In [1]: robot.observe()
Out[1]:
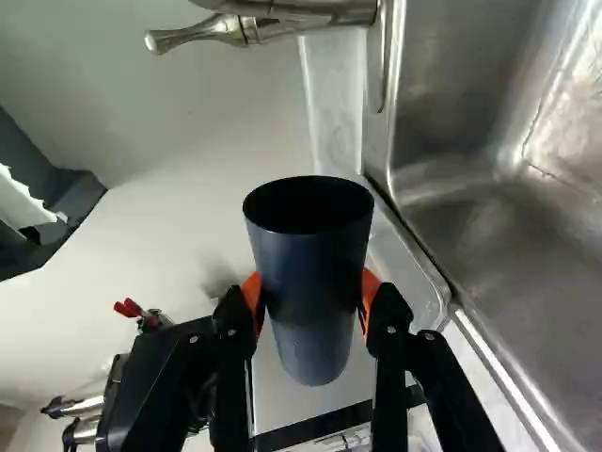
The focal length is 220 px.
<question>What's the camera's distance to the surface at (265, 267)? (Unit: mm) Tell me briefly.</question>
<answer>About 114 mm.</answer>
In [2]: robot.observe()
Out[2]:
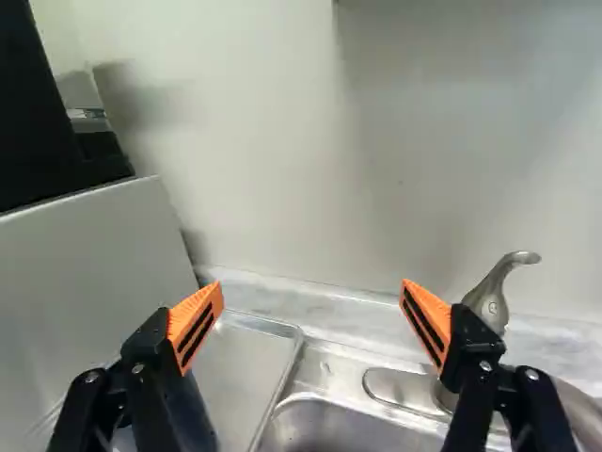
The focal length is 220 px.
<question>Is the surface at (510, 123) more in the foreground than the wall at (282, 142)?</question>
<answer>Yes.</answer>
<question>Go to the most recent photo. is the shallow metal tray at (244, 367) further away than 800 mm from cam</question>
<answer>No.</answer>
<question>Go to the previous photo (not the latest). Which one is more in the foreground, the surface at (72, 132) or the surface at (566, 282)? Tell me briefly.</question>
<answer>the surface at (566, 282)</answer>
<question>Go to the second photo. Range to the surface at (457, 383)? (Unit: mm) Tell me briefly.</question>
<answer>Depth: 108 mm.</answer>
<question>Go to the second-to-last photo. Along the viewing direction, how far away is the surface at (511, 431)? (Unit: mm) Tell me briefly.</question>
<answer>The surface at (511, 431) sits about 234 mm away.</answer>
